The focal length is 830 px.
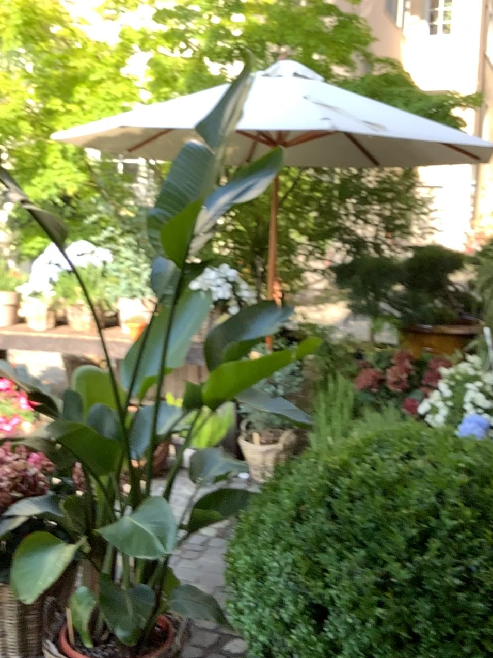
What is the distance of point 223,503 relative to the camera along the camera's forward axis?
2.29 meters

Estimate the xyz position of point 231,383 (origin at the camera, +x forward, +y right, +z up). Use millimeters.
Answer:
(2124, -39, -138)

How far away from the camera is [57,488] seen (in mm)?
2455

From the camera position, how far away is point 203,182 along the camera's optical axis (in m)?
2.40

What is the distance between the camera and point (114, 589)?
90.2 inches

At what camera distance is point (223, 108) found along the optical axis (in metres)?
2.26

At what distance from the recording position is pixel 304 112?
3580 mm

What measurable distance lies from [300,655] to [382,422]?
2.13 feet

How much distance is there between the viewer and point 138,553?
2.23 metres

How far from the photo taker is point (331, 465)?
1.96m

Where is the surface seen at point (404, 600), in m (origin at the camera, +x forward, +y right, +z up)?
(1.70, 0.32, -0.54)

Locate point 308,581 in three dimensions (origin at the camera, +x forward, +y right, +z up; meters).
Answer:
(1.79, 0.13, -0.53)

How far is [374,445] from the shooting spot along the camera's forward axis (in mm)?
2060
